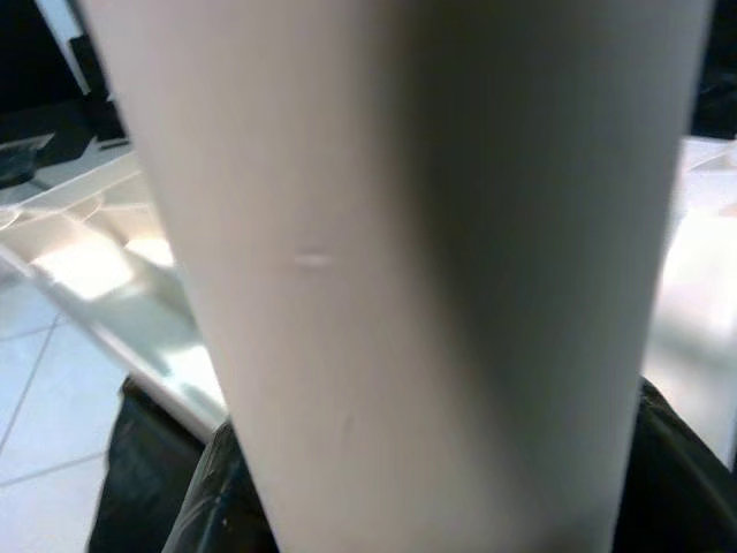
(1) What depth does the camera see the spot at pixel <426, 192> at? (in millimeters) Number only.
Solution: 41
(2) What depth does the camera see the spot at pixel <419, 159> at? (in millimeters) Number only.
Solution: 40
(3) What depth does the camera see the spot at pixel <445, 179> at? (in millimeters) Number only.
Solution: 40
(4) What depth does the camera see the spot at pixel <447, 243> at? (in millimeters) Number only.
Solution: 43
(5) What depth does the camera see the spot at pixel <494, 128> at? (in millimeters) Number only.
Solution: 39
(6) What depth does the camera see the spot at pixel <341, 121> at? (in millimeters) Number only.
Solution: 39
